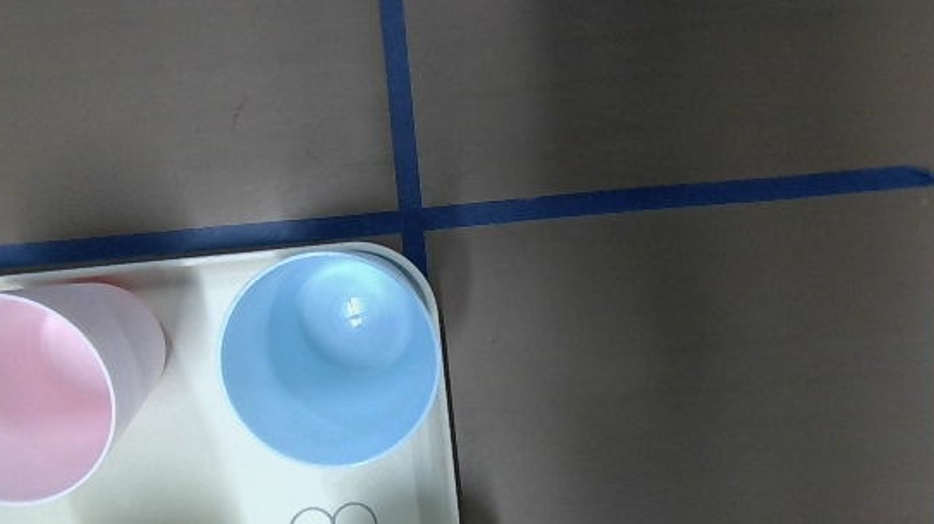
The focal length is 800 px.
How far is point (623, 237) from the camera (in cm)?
35.1
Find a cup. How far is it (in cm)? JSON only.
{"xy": [24, 383], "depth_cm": 33.2}
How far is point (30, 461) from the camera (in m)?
0.30
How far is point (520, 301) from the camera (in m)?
0.36
